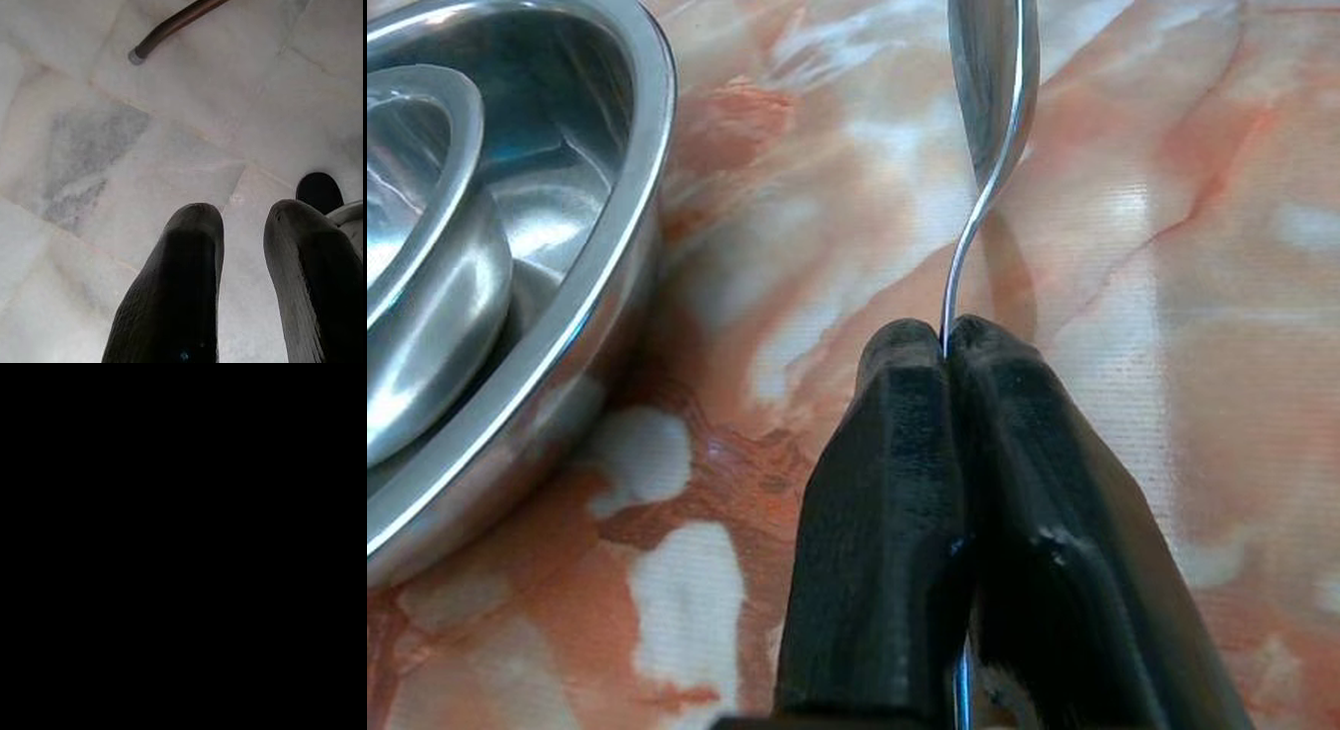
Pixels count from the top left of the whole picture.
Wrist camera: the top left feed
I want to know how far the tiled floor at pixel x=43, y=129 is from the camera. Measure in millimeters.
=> ~720 millimeters
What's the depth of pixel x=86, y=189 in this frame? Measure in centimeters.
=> ~69.4 centimeters
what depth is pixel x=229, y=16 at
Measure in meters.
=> ~0.637 meters
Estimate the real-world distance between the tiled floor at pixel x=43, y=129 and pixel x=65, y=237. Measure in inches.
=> ~7.5 inches
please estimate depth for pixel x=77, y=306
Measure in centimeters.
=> ~69.6 centimeters
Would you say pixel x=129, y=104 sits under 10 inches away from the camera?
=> No
